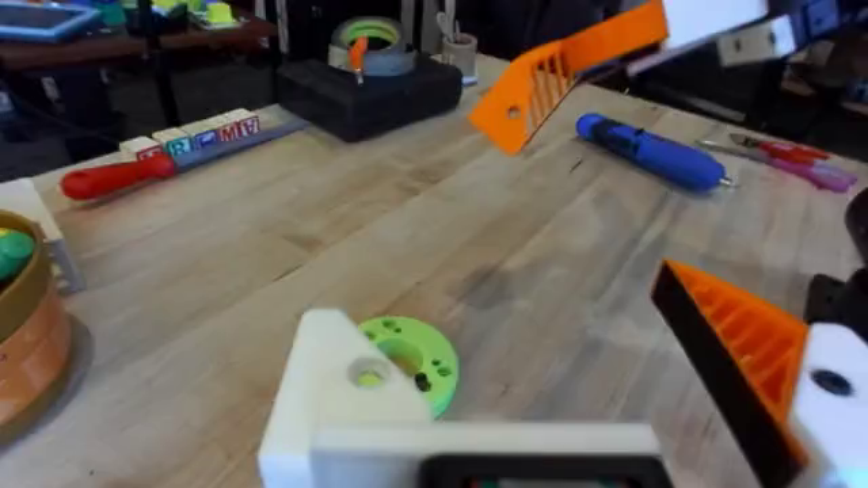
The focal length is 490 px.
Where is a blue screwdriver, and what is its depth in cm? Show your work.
Location: (651, 149)
Edges: (645, 171), (658, 135)
Size in the image = √((658 - 645)² + (171 - 135)²) = 38 px
Actual size ≈ 4.7 cm
Depth = focal length · actual size / size in the image = 490 · 4.7 / 38 = 60.6 cm
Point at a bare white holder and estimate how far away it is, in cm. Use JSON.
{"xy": [339, 393], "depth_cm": 10.6}
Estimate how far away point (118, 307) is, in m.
0.38
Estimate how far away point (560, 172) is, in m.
0.63
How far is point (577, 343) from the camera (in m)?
0.40
